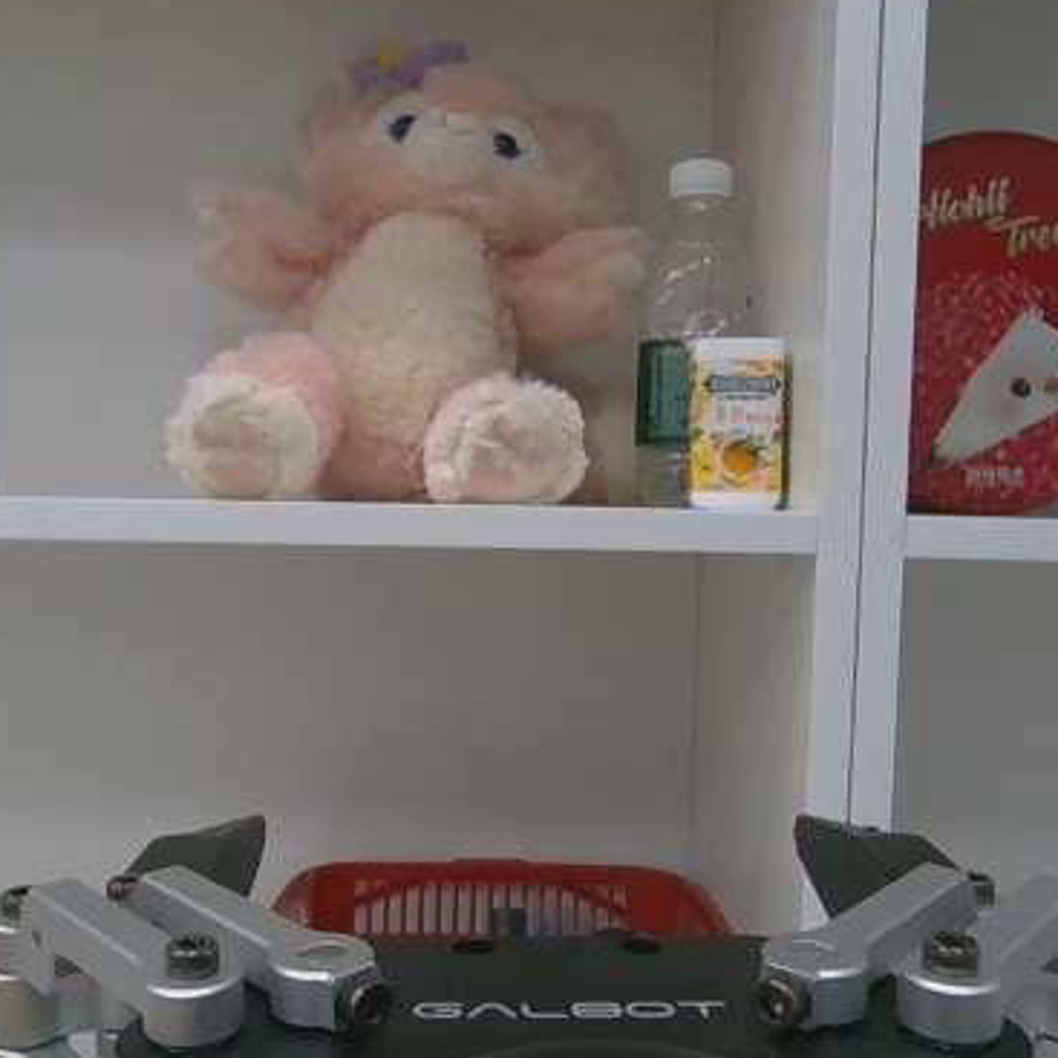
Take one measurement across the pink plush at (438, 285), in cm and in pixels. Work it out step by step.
Actual size: about 22.9 cm
Edge pixels: (204, 253), (629, 312)
Apparent size = sqrt((629 - 204)^2 + (312 - 253)^2) = 429 px
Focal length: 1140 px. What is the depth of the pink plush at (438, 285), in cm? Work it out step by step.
Depth = focal length * actual size / apparent size = 1140 * 22.9 / 429 = 60.9 cm
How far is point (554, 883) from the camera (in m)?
0.733
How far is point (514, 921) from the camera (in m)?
0.731
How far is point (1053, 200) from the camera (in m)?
0.642
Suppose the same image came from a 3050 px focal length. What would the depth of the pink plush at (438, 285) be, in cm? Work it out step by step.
Depth = focal length * actual size / apparent size = 3050 * 22.9 / 429 = 162.8 cm
